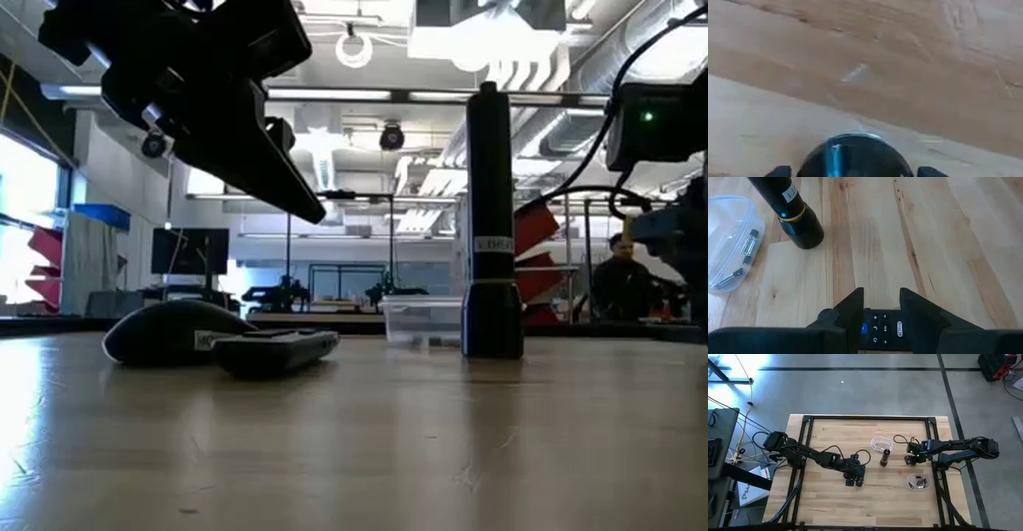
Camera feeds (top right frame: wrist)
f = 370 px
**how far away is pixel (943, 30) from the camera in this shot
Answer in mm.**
104 mm

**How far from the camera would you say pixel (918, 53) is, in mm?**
106 mm

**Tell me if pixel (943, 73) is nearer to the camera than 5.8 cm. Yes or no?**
no

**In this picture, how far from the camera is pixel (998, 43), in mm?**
104 mm

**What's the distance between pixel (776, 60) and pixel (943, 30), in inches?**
1.9 in

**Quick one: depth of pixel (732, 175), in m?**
0.118 m

